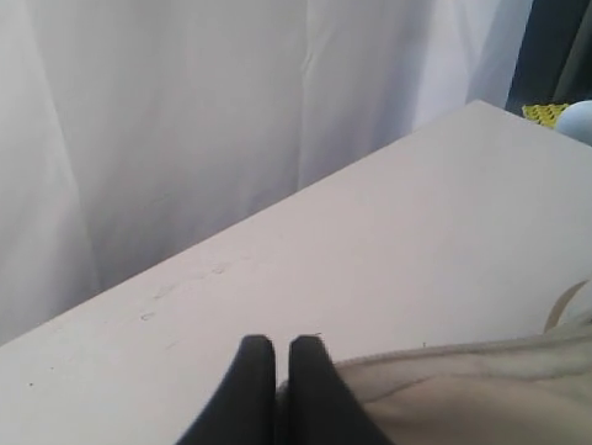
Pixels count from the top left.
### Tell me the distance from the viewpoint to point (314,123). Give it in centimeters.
61.6 cm

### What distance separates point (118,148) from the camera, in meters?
0.448 m

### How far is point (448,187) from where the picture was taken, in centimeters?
58.2 cm

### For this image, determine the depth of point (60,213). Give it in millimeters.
438 mm

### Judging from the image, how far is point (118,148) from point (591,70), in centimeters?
222.2 cm

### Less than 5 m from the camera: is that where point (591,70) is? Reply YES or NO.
YES

